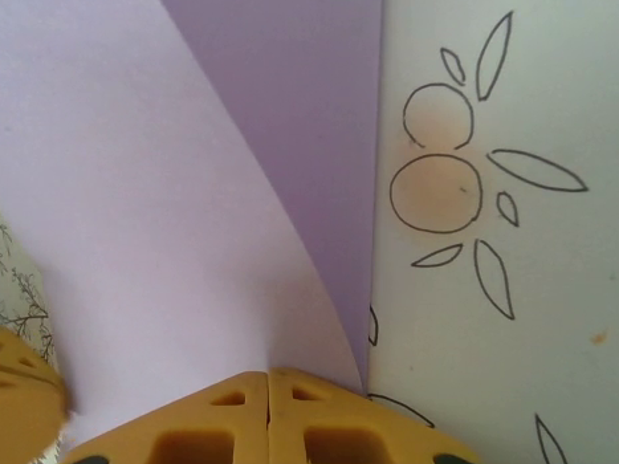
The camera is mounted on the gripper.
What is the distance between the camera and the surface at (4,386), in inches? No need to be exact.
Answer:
approx. 5in
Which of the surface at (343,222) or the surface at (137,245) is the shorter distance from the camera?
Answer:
the surface at (343,222)
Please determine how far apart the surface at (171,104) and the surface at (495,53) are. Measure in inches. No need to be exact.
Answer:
approx. 2in
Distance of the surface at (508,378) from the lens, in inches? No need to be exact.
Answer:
approx. 3in
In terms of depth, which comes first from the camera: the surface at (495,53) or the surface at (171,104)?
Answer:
the surface at (495,53)
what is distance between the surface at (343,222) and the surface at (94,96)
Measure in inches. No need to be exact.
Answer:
approx. 3in
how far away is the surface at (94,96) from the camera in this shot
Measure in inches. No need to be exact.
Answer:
approx. 4in
